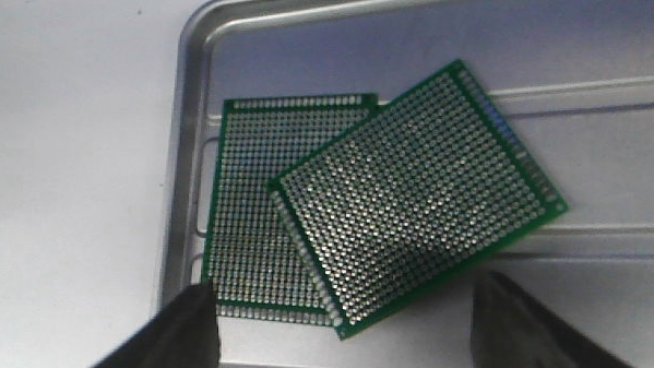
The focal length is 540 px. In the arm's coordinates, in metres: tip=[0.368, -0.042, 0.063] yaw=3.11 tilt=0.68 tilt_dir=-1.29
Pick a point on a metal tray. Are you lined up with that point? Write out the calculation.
Metal tray: at (569, 27)
Going straight down, the gripper lands at: (392, 321)
Gap right in the image ≈ 0.064 m
Gap up in the image ≈ 0.091 m
Image right, in the arm's axes = (cos(yaw), sin(yaw)) = (cos(3.11), sin(3.11)) = (-1.000, 0.032)
Image up, in the arm's axes = (-sin(yaw), cos(yaw)) = (-0.032, -1.000)
Move = gap right · image right + gap up · image up = 0.064 · (-1.000, 0.032) + 0.091 · (-0.032, -1.000) = (-0.067, -0.089) m
Goal = tip + move = (0.368, -0.042) + (-0.067, -0.089) = (0.301, -0.131) m
Length of the move = √((-0.067)² + (-0.089)²) = 0.111 m
Lined up (within 0.02 m)? 0.111 ≥ 0.02, so no
